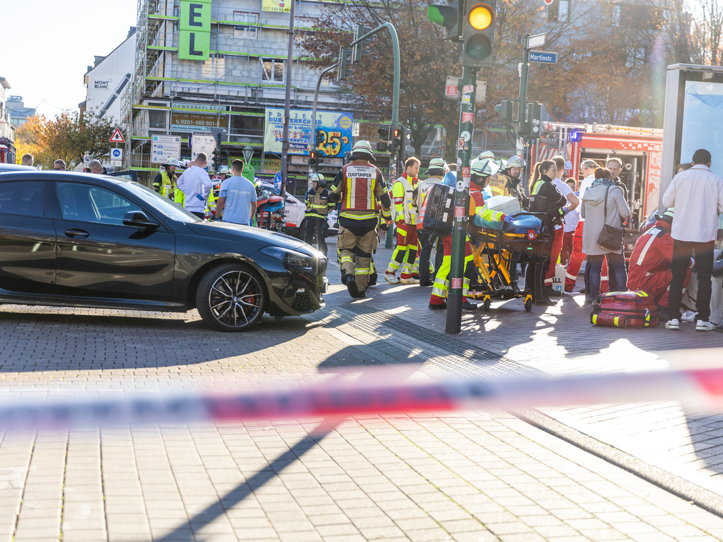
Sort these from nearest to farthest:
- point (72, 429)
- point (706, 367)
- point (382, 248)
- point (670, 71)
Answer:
point (72, 429)
point (706, 367)
point (670, 71)
point (382, 248)

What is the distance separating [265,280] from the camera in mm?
8711

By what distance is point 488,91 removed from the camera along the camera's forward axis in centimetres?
3218

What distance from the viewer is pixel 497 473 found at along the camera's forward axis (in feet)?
14.7

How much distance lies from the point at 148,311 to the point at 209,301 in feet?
3.30

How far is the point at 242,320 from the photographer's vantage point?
8.73m

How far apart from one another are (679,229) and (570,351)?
2717 mm

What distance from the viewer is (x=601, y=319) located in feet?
32.2

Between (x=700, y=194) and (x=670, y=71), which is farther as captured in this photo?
(x=670, y=71)

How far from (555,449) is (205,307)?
4562 mm

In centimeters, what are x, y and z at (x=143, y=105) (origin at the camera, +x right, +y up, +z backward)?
(-1373, 1043, -5365)

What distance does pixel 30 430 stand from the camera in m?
5.02

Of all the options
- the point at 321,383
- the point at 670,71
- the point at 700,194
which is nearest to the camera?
the point at 321,383

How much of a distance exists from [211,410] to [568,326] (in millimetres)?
5221

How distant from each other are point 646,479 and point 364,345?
402cm

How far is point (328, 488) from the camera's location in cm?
412

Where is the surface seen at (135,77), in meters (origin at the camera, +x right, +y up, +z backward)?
(-17.44, 14.96, -65.89)

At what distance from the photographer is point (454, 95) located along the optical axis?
34.6 feet

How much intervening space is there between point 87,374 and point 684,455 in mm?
4195

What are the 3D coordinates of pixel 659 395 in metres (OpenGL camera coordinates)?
(2.31, -0.96, -6.55)

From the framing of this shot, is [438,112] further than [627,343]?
Yes

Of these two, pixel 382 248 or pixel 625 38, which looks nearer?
pixel 382 248

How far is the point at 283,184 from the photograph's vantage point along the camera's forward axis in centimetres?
3249
